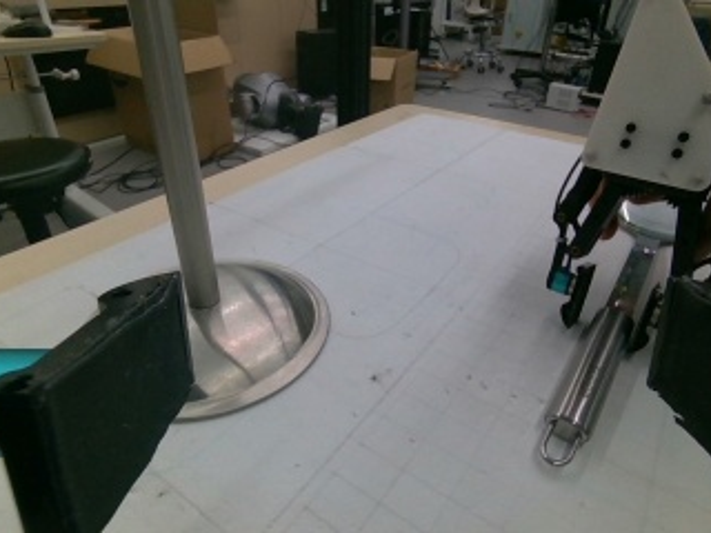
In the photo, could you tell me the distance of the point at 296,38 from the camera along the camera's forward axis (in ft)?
10.10

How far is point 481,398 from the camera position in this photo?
0.25 metres

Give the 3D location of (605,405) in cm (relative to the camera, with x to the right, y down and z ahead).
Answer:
(13.1, 7.3, 24.7)

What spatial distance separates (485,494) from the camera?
0.20m

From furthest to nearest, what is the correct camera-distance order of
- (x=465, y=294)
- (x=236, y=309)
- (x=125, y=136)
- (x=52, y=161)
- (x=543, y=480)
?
(x=125, y=136) → (x=52, y=161) → (x=465, y=294) → (x=236, y=309) → (x=543, y=480)

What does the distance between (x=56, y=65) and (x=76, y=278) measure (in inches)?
83.93

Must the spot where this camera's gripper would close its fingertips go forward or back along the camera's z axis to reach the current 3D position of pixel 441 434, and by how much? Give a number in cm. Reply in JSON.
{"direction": "forward", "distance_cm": 11.9}

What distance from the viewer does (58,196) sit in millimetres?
1067

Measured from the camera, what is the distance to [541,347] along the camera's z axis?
0.942 ft

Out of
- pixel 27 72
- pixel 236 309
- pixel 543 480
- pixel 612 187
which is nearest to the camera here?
pixel 543 480

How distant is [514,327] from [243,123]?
8.303 feet

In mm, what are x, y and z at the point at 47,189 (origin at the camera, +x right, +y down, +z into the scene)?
(-652, -163, 1032)

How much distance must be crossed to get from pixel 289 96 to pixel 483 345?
241.7cm

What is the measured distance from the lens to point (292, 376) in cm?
26.0

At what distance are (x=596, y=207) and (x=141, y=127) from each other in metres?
2.36

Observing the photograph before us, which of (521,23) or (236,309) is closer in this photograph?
(236,309)

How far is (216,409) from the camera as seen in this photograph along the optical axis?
9.38 inches

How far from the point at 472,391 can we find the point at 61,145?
1258 millimetres

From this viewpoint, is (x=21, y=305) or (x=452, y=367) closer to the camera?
(x=452, y=367)

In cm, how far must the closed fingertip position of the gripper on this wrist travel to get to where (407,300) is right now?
21.6

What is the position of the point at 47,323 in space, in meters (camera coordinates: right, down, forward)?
(-0.190, 0.035, 0.301)

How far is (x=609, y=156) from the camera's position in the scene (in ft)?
0.80

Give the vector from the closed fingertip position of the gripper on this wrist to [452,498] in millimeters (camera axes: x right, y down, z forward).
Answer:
(27, 92, 89)

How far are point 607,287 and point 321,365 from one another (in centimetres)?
21.9

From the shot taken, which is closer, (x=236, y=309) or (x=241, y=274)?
(x=236, y=309)

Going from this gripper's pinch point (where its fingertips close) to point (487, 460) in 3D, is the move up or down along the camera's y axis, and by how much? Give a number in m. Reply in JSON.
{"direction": "down", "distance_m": 0.083}

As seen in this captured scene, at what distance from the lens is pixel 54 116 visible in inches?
84.82
